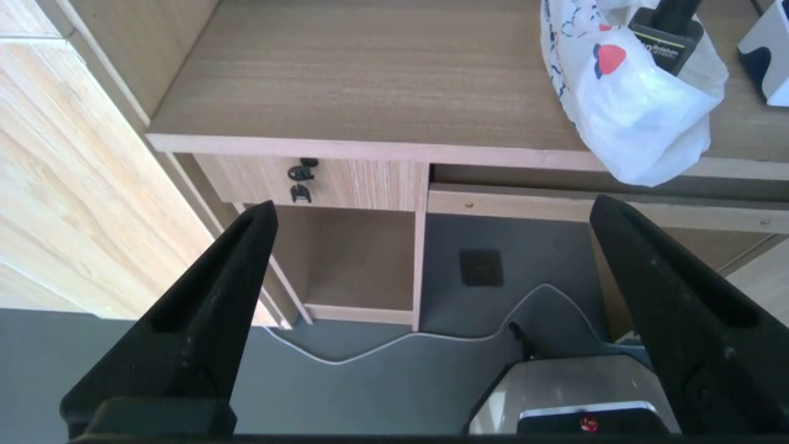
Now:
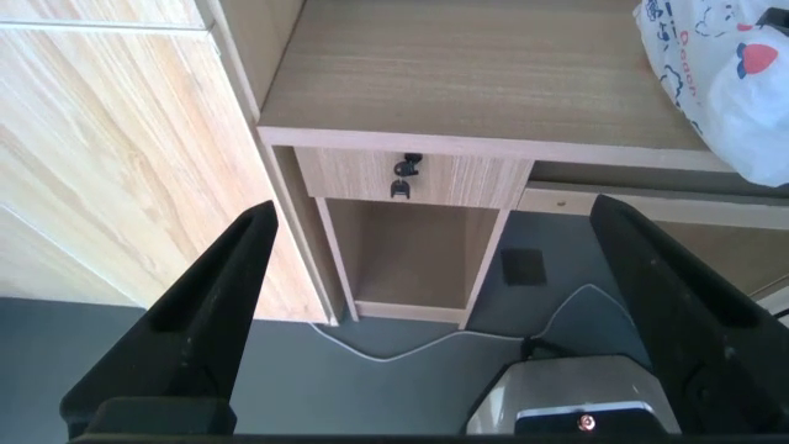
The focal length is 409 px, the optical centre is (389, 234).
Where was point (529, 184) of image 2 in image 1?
[432, 186]
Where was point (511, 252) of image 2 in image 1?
[468, 253]
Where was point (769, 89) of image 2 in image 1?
[622, 90]
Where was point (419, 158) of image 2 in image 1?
[316, 162]
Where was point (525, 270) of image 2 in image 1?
[483, 271]
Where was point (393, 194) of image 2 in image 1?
[295, 198]
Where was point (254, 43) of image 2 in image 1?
[138, 51]
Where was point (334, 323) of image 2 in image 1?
[287, 327]
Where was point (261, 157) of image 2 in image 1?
[161, 164]
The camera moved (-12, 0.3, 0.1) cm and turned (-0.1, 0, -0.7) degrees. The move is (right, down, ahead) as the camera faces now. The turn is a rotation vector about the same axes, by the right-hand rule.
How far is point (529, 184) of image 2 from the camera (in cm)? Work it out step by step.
Match in image 1: (432, 186)
Lens distortion: small
Without the rotation = (432, 186) rotated by (0.1, 0, 0.7) degrees = (433, 186)
Disparity in x = 433 - 529 = -96 px
Pixels from centre = 433 - 389 = 44 px
Depth = (focal length * move right - pixels from centre * move ahead) / disparity = (409 * (-12) - 44 * 0.1) / (-96) = (-4908 - 4.4) / (-96) = -4912.4 / (-96) = 51.2 cm
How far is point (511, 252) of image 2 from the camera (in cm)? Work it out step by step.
Match in image 1: (468, 253)
Lens distortion: small
Without the rotation = (468, 253) rotated by (0.1, 0, 0.7) degrees = (468, 253)
Disparity in x = 468 - 511 = -43 px
Pixels from centre = 468 - 389 = 79 px
Depth = (focal length * move right - pixels from centre * move ahead) / disparity = (409 * (-12) - 79 * 0.1) / (-43) = (-4908 - 7.9) / (-43) = -4915.9 / (-43) = 114.3 cm
